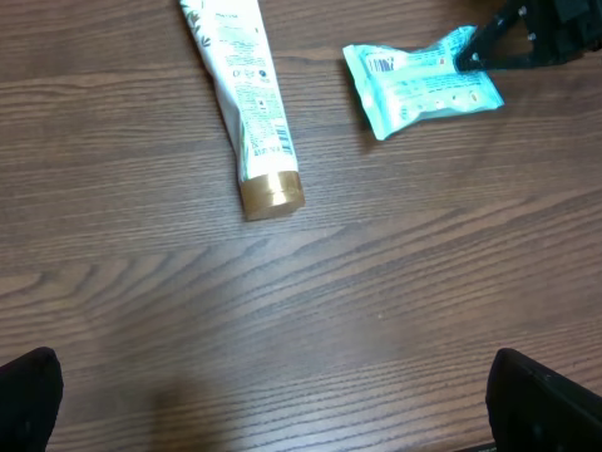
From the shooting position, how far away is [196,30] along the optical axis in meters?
0.32

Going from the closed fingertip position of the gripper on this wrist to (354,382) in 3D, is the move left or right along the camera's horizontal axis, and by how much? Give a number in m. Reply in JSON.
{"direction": "right", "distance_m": 0.054}

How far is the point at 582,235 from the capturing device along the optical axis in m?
0.40

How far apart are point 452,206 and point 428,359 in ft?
0.45

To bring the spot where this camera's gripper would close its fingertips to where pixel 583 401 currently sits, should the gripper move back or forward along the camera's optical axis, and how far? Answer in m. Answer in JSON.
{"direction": "back", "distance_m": 0.024}

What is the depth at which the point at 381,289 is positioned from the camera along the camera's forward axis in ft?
1.19

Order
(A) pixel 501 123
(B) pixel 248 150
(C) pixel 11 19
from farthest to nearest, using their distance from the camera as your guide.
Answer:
(A) pixel 501 123
(C) pixel 11 19
(B) pixel 248 150

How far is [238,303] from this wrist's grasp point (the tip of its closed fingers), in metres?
0.25

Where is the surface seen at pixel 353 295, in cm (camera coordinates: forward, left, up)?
(35.7, -4.4, -6.0)

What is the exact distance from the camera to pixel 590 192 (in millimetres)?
409

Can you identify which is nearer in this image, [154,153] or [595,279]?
[154,153]

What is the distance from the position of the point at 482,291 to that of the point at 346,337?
132mm

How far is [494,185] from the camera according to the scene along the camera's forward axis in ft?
1.28

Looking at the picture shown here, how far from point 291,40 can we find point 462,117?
17.3 centimetres

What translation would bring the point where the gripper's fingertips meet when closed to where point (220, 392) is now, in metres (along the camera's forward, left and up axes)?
(0.234, 0.058, -0.103)

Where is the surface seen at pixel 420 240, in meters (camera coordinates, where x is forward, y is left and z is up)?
(0.373, -0.106, -0.013)

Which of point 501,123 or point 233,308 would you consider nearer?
point 233,308

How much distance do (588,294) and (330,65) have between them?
12.60 inches

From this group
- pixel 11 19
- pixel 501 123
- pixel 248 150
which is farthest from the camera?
pixel 501 123

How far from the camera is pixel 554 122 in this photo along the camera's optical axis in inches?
16.12

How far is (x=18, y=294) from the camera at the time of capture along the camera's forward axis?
30.6 centimetres

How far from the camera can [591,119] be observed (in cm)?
41.7

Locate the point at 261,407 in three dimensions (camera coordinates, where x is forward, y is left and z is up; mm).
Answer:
(334, 33, -150)

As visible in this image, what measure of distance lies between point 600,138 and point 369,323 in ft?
0.96

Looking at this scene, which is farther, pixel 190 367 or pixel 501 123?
pixel 501 123

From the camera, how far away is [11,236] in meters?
0.31

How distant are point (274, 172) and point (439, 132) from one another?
0.17 m
